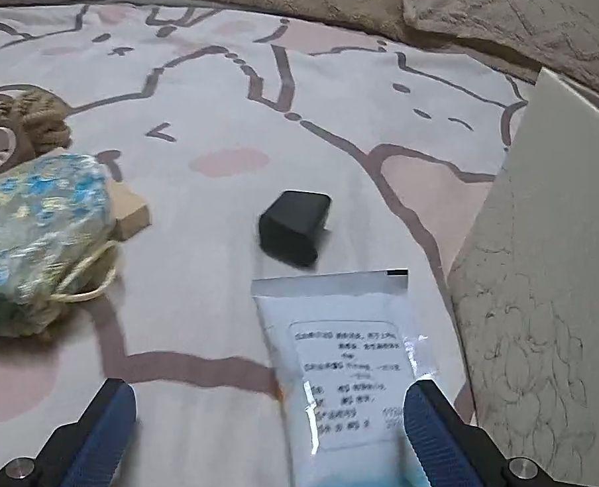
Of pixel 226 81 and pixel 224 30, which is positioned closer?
pixel 226 81

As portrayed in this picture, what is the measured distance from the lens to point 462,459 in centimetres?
7.4

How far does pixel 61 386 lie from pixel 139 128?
188 mm

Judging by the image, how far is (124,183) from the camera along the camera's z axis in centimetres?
20.7

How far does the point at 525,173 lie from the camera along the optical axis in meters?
0.142

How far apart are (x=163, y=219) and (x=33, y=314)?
0.084 m

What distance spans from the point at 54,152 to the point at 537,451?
275 mm

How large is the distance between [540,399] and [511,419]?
0.056 ft

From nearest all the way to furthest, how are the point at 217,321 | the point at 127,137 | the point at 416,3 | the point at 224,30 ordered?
1. the point at 217,321
2. the point at 127,137
3. the point at 224,30
4. the point at 416,3

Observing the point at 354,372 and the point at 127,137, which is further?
the point at 127,137

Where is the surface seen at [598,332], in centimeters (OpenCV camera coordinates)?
(8.4, 2.3, 9.0)

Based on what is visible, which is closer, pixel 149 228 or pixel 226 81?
pixel 149 228

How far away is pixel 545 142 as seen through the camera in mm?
129

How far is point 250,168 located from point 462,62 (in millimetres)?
408

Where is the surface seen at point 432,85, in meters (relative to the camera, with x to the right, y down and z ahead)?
(0.149, -0.177, 0.417)

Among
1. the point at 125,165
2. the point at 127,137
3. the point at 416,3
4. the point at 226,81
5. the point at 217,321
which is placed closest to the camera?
the point at 217,321

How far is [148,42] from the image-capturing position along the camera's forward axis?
1.263ft

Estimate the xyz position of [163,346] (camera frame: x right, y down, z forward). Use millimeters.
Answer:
(-49, 37, 140)

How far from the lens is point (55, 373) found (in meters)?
0.122

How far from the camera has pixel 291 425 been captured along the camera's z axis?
0.121 metres

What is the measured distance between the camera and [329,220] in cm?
21.1

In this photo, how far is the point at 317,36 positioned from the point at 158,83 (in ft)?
0.772

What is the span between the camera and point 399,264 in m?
0.198
